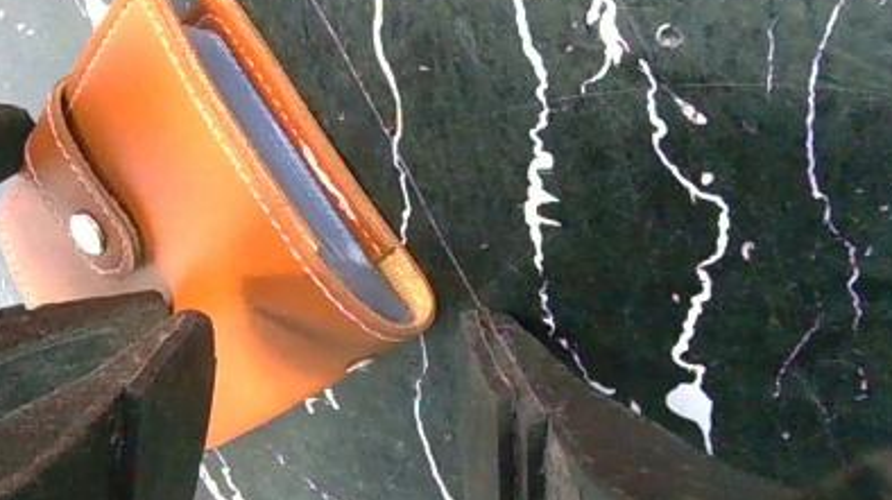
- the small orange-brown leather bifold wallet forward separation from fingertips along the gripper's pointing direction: 2.6 centimetres
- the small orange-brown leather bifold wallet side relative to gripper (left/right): left
